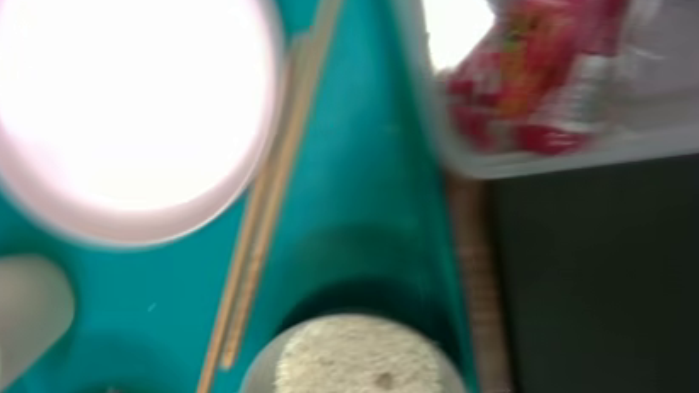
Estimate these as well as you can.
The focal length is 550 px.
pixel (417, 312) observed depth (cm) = 31
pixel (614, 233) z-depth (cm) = 30
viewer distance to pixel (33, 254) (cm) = 33
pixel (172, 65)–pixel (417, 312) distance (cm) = 19
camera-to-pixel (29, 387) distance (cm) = 34
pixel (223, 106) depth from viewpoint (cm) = 30
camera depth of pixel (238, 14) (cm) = 29
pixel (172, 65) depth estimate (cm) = 30
